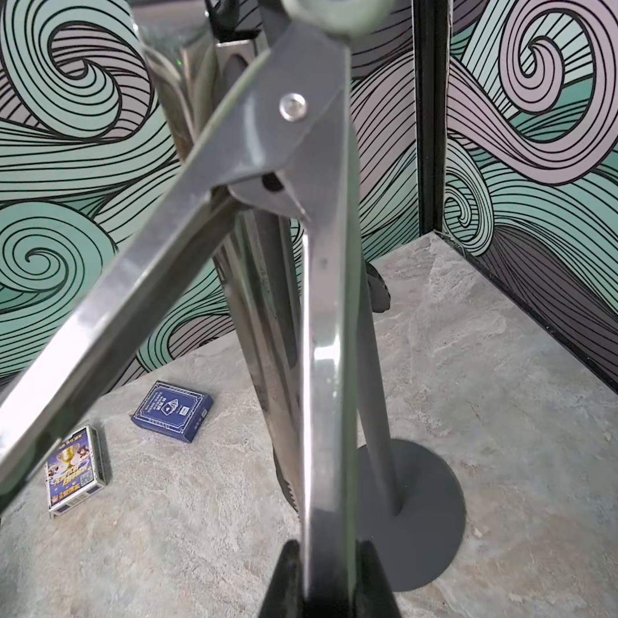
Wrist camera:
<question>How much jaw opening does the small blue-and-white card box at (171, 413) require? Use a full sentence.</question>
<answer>From the image, the width of the small blue-and-white card box at (171, 413) is estimated at 6.2 centimeters.</answer>
